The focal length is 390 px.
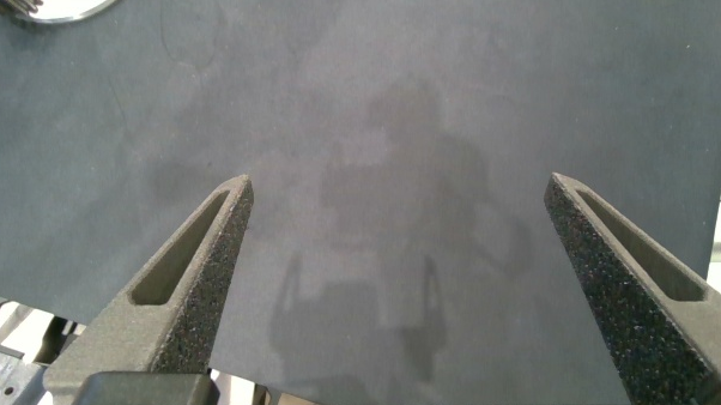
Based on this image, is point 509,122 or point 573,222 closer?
point 573,222

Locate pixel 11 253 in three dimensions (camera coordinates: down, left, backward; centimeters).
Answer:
(3.8, 25.7, -28.7)

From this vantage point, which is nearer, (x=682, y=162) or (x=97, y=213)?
(x=97, y=213)

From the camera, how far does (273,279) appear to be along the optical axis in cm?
29.1

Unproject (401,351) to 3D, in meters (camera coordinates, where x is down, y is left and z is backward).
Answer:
(0.111, -0.031, -0.287)

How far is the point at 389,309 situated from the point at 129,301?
9.18 inches

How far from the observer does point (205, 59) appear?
0.318 meters

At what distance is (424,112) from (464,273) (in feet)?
0.440

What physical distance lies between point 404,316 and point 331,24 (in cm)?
24.7

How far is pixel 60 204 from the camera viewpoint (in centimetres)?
29.4

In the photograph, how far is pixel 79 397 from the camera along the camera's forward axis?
6.0 centimetres

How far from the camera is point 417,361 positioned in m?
0.286

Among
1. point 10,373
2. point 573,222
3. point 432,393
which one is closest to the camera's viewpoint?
point 573,222

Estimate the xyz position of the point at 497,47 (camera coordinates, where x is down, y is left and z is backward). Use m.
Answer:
(-0.134, -0.119, -0.335)

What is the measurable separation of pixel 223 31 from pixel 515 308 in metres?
0.324

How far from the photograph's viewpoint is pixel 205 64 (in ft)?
1.042

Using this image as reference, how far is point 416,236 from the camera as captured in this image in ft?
0.992

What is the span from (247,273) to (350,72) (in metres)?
0.181

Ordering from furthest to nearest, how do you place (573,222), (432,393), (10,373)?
(10,373) > (432,393) > (573,222)

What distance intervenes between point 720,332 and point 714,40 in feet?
1.347

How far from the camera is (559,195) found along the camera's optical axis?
0.380 feet

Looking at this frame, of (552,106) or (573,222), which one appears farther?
(552,106)

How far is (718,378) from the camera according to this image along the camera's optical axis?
65 mm
